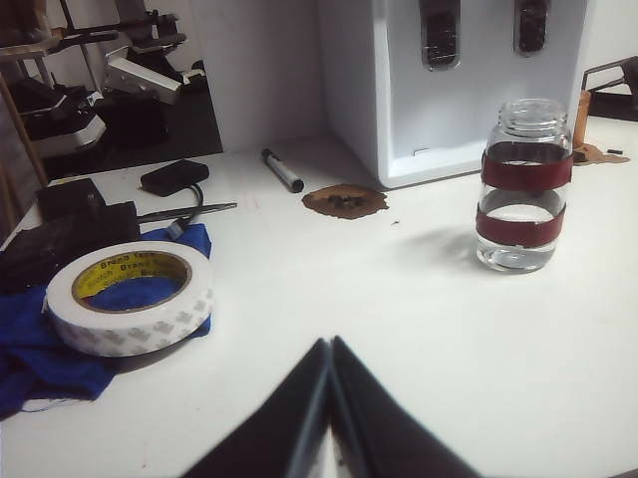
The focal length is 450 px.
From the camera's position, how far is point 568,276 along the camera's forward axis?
0.373 meters

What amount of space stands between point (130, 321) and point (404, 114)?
1.229 feet

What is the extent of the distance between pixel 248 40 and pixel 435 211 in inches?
15.18

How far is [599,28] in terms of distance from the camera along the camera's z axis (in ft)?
2.527

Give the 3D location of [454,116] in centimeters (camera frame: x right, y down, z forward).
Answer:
(15.4, -15.1, 55.1)

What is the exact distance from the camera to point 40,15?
2.807m

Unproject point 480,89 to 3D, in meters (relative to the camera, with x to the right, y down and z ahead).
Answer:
(0.180, -0.178, 0.533)

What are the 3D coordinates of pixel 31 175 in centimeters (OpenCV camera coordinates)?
(-142.8, -31.2, 219.3)

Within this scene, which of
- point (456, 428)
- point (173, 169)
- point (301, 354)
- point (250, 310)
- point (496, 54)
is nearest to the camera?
point (456, 428)

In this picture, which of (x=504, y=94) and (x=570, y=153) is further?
(x=504, y=94)

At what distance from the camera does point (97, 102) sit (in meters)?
3.593

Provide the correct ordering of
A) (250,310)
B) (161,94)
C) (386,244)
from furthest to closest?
(161,94) > (386,244) > (250,310)

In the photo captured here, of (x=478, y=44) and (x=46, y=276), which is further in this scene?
(x=478, y=44)

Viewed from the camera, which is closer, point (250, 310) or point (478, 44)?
point (250, 310)

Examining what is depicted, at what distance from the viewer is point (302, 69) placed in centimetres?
69.3

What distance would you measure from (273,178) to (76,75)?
4577 mm

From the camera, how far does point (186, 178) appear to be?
611 mm

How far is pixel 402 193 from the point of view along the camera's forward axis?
20.76 inches

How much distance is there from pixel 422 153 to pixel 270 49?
28.6cm

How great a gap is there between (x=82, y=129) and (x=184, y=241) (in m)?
2.628

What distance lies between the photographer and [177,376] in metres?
0.319

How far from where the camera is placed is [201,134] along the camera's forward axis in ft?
12.177

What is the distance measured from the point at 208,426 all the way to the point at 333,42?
50.0 cm
